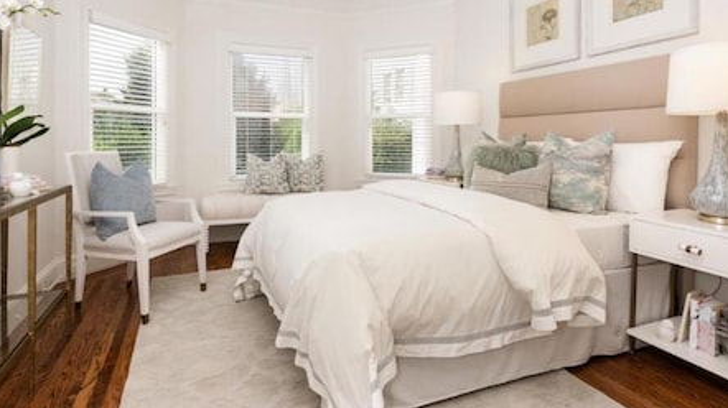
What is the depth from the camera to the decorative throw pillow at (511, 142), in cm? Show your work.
Opposite edges: (480, 136), (527, 140)
Real size across the line of sight ≈ 32.3 cm
Size in pixels = √((527 − 480)² + (140 − 136)²) = 47 px
Focal length ≈ 450 px
Distance = focal length × real size ÷ size in pixels = 450 × 32.3 ÷ 47 = 309.3 cm
